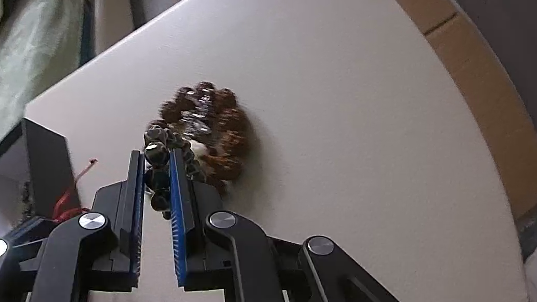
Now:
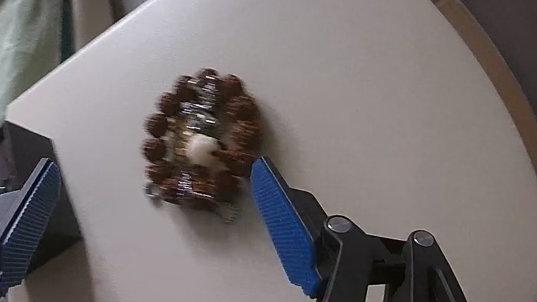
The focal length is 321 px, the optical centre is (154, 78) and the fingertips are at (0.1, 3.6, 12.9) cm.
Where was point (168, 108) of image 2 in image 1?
[168, 116]
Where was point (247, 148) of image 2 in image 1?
[233, 155]
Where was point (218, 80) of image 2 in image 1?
[213, 93]
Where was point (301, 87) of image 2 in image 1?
[287, 103]
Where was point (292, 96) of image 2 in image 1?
[278, 111]
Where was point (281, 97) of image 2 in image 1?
[268, 111]
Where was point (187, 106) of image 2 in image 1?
[185, 115]
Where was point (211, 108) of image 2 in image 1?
[205, 118]
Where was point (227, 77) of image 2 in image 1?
[222, 91]
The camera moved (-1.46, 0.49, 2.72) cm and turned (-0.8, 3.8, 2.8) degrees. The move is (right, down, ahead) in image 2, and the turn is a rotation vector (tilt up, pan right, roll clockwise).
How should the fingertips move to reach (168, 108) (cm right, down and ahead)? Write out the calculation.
In image 1: (168, 116)
Lens distortion: small
With the camera's turn undone = (168, 116) rotated by (0.8, -3.8, -2.8) degrees = (148, 111)
Disparity in x = 148 - 168 = -20 px
Pixels from centre = 148 - 154 = -6 px
Depth = (focal length * move right - pixels from centre * move ahead) / disparity = (321 * (-1.46) - (-6) * 2.72) / (-20) = (-468.66 - (-16.32)) / (-20) = -452.34 / (-20) = 22.6 cm
Right of the camera = (x - centre x) * depth / focal length = (168 - 154) * 22.6 / 321 = 1.0 cm
Down from the camera = (y - centre y) * depth / focal length = (108 - 78) * 22.6 / 321 = 2.1 cm
From the fingertips = (right, down, depth) - fingertips = (1.0, 2.1, 22.6) - (0.1, 3.6, 12.9) = (0.9, -1.5, 9.7) cm
Is that point where the fingertips would close? no
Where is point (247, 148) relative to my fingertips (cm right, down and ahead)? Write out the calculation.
In image 1: (233, 155)
Lens distortion: small
With the camera's turn undone = (233, 155) rotated by (0.8, -3.8, -2.8) degrees = (214, 146)
Disparity in x = 214 - 247 = -33 px
Pixels from centre = 214 - 154 = 60 px
Depth = (focal length * move right - pixels from centre * move ahead) / disparity = (321 * (-1.46) - 60 * 2.72) / (-33) = (-468.66 - 163.2) / (-33) = -631.86 / (-33) = 19.1 cm
Right of the camera ~ 5.8 cm
Down from the camera ~ 4.4 cm
From the fingertips = (right, down, depth) - fingertips = (5.8, 4.4, 19.1) - (0.1, 3.6, 12.9) = (5.7, 0.8, 6.2) cm
Is that point where the fingertips would close? no
